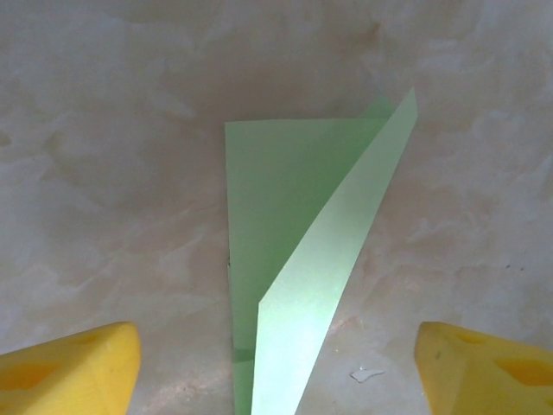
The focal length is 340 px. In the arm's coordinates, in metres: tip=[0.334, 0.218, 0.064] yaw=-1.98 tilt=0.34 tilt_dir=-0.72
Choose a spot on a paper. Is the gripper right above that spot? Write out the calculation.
Paper: at (308, 181)
Spot straight below the gripper: (263, 275)
Gap right in the picture ≈ 0.019 m
Gap up in the picture ≈ 0.041 m
Picture right, in the arm's axes = (cos(yaw), sin(yaw)) = (cos(-1.98), sin(-1.98)) = (-0.398, -0.917)
Picture up, in the arm's axes = (-sin(yaw), cos(yaw)) = (0.917, -0.398)
Move = gap right × picture right + gap up × picture up = 0.019 × (-0.398, -0.917) + 0.041 × (0.917, -0.398) = (0.030, -0.034) m
Target = tip + move = (0.334, 0.218) + (0.030, -0.034) = (0.364, 0.184) m
Length of the move = √(0.030² + (-0.034)²) = 0.045 m
Lined up (within 0.02 m)? 0.045 ≥ 0.02, so no
